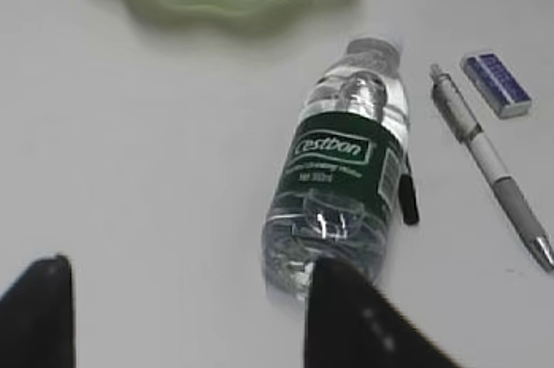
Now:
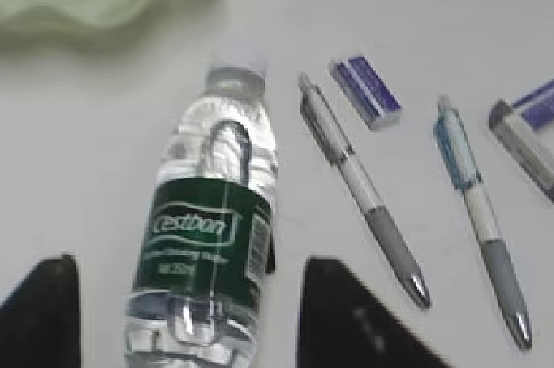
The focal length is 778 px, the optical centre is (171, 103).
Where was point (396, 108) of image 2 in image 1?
[525, 99]
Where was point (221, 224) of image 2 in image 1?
[357, 147]
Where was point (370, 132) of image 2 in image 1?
[499, 120]
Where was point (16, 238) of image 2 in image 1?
[166, 166]
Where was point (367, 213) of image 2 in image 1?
[493, 182]
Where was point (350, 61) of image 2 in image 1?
[480, 56]
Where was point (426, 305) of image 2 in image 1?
[551, 266]
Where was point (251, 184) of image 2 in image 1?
[385, 124]
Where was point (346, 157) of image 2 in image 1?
[475, 134]
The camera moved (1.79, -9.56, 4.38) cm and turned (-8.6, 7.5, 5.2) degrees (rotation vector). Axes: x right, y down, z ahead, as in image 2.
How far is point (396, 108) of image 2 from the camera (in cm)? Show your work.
In image 1: (525, 99)
Lens distortion: small
With the camera's turn undone = (525, 99) rotated by (8.6, -7.5, -5.2) degrees = (406, -42)
Disparity in y = -42 - 108 = -150 px
Pixels from centre = -42 - 103 = -145 px
Depth = (focal length × move down - pixels from centre × move ahead) / disparity = (778 × (-9.56) - (-145) × 4.38) / (-150) = (-7437.68 - (-635.1)) / (-150) = -6802.58 / (-150) = 45.4 cm
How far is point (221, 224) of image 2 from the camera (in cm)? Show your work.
In image 1: (357, 147)
Lens distortion: small
With the camera's turn undone = (357, 147) rotated by (8.6, -7.5, -5.2) degrees = (250, 18)
Disparity in y = 18 - 224 = -206 px
Pixels from centre = 18 - 103 = -85 px
Depth = (focal length × move down - pixels from centre × move ahead) / disparity = (778 × (-9.56) - (-85) × 4.38) / (-206) = (-7437.68 - (-372.3)) / (-206) = -7065.38 / (-206) = 34.3 cm
